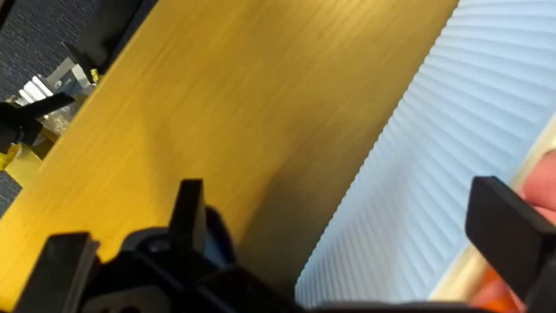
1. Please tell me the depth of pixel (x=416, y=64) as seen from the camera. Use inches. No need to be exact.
Estimated at 13 inches.
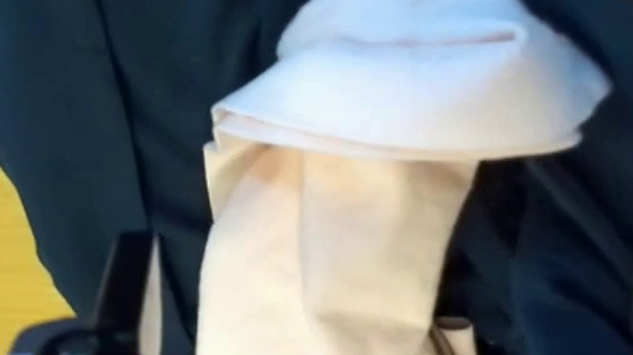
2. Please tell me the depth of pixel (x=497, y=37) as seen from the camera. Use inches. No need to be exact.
Estimated at 7 inches.
